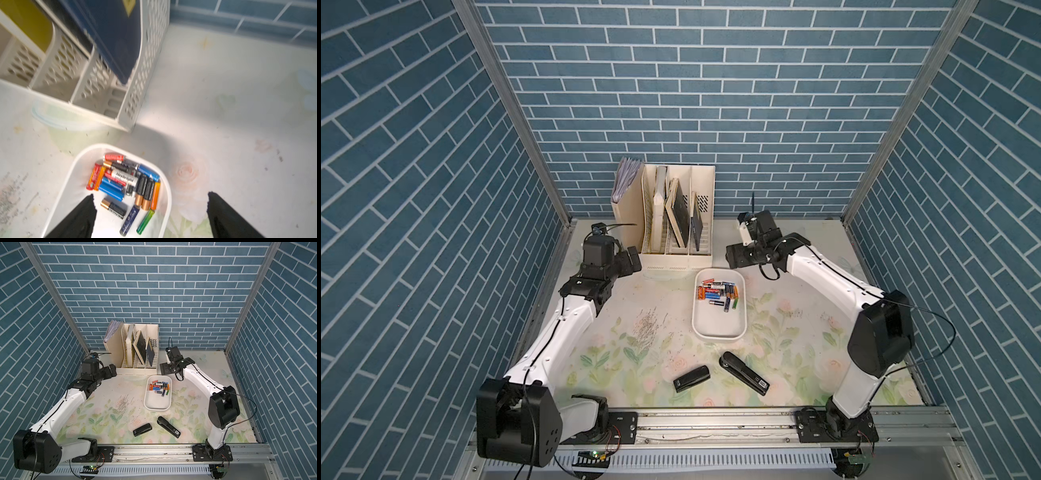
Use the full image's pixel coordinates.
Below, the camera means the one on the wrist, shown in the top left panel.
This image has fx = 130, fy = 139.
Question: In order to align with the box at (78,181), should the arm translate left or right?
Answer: The answer is left.

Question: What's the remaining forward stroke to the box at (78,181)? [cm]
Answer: About 10.9cm, forward only.

